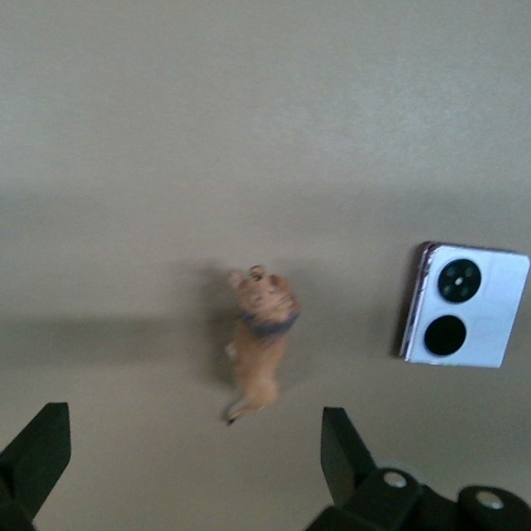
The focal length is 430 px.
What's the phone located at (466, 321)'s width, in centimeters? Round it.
Probably around 8cm.

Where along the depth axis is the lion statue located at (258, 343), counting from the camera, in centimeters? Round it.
Approximately 24cm.

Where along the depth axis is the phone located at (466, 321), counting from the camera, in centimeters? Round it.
Its depth is about 30cm.

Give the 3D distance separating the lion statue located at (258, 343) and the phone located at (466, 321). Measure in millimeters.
Straight line: 160mm.

